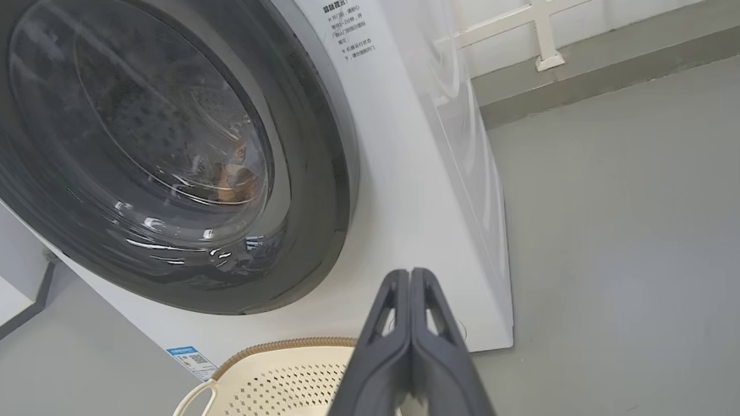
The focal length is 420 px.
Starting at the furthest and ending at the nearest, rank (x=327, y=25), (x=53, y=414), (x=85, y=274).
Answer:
(x=53, y=414) → (x=85, y=274) → (x=327, y=25)

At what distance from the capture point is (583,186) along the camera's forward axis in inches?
30.35

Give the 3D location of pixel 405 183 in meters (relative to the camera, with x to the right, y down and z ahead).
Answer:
(0.036, -0.023, 0.415)

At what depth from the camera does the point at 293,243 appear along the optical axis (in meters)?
0.437

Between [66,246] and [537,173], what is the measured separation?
0.818m

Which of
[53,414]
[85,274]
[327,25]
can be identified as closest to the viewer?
[327,25]

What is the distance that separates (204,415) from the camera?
0.566 meters

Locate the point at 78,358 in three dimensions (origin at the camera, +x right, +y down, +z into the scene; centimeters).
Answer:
(-75.3, 39.0, 110.1)

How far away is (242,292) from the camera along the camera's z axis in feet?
1.634

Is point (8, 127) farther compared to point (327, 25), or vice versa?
point (8, 127)

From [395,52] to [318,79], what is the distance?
69mm

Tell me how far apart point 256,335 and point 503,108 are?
2.711ft

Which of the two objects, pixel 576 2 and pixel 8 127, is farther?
pixel 576 2

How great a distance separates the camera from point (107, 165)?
538mm

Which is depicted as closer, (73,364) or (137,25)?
(137,25)

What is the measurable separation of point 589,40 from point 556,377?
1.005m

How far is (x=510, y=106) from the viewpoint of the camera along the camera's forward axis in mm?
1078

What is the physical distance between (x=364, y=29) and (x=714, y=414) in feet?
1.638

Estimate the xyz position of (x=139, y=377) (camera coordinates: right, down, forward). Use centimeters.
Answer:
(-49.0, 36.3, 90.4)

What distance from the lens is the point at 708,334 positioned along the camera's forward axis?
452 mm

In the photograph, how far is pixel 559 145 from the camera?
923 mm

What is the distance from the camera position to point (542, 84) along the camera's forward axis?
1.045 metres

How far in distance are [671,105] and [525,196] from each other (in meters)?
0.404
